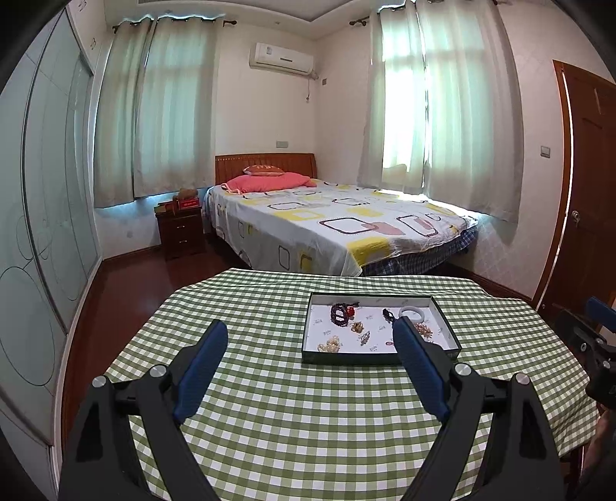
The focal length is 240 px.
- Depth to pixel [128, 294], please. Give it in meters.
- 1.425 meters.
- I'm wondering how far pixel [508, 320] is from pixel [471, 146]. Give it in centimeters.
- 147.9 centimeters.
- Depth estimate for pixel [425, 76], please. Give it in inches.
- 56.6 inches.
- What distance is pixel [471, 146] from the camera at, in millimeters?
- 1335 millimeters.
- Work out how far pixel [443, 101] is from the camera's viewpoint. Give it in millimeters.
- 1409 millimeters.
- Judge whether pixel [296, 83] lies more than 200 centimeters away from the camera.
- Yes.
